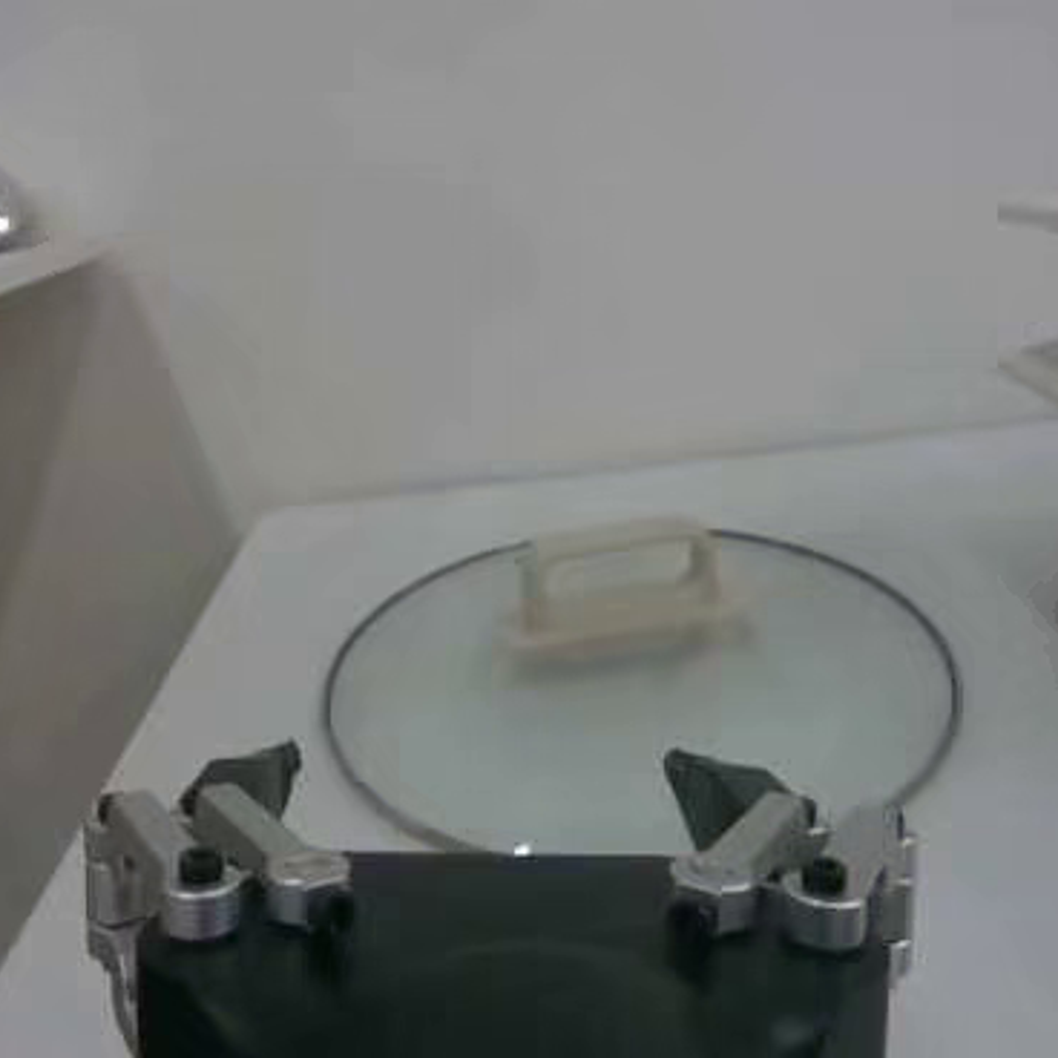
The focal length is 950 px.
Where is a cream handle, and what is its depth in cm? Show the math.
Pixel: (625, 593)
Edges: (517, 606), (719, 573)
Size in pixels = √((719 - 517)² + (606 - 573)²) = 205 px
Actual size ≈ 9.2 cm
Distance = focal length · actual size / size in pixels = 950 · 9.2 / 205 = 42.6 cm
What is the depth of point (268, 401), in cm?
66.5
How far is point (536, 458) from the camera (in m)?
0.681
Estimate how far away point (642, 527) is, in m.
0.427
